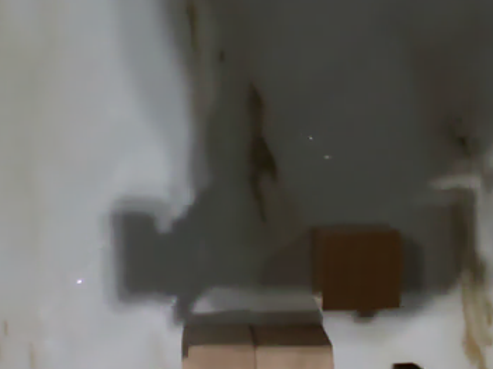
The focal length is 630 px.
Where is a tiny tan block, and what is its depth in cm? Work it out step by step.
Location: (357, 253)
Endpoints: (313, 269), (402, 269)
Apparent size = 402 − 313 = 89 px
True size ≈ 3.3 cm
Distance from the camera = focal length × true size / apparent size = 630 × 3.3 / 89 = 23.4 cm
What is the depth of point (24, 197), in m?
0.279
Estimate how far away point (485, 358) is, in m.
0.271
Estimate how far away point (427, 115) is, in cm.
26.2
